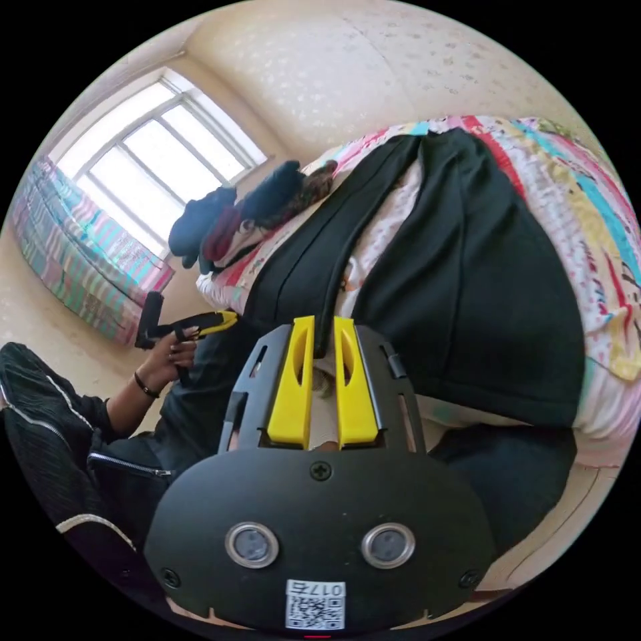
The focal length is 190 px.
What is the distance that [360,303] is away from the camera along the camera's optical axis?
0.790 feet

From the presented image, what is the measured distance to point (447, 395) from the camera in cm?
15.9

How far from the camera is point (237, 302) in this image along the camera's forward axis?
53.2 cm

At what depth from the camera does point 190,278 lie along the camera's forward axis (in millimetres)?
1310

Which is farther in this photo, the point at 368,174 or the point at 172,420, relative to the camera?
the point at 368,174

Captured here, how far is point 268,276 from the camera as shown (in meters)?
0.420

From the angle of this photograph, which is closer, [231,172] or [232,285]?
[232,285]

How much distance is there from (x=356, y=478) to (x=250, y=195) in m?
0.802

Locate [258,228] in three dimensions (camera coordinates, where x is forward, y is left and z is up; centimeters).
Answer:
(68.1, 25.5, 40.1)

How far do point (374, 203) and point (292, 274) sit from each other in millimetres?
250

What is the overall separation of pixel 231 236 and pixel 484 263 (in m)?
0.790

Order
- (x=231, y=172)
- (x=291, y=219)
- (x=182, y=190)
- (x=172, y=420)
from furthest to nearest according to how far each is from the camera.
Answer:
(x=231, y=172) > (x=182, y=190) > (x=291, y=219) > (x=172, y=420)

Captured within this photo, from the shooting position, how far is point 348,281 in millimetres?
277

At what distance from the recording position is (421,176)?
14.27 inches

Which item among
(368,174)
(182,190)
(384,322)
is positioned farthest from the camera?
(182,190)

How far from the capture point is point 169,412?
30.9 cm

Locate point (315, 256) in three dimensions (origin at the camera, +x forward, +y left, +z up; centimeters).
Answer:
(35.2, 1.1, 13.6)

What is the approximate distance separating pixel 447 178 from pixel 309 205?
46.5 cm

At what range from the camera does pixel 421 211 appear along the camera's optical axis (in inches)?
10.74

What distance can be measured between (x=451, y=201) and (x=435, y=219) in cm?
6.7

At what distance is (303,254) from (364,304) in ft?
0.695

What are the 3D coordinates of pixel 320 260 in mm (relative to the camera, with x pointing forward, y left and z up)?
(335, 0, 121)

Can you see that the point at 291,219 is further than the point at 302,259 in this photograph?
Yes
